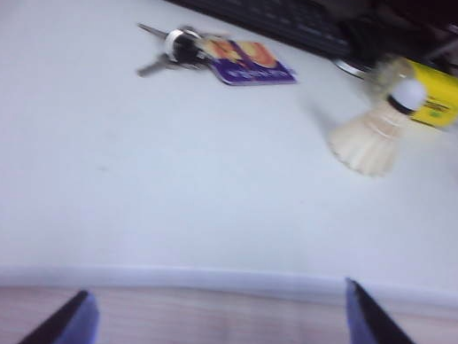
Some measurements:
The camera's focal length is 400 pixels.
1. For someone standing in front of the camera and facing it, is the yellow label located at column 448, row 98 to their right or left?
Left
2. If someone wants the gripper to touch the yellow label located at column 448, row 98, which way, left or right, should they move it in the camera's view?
Right
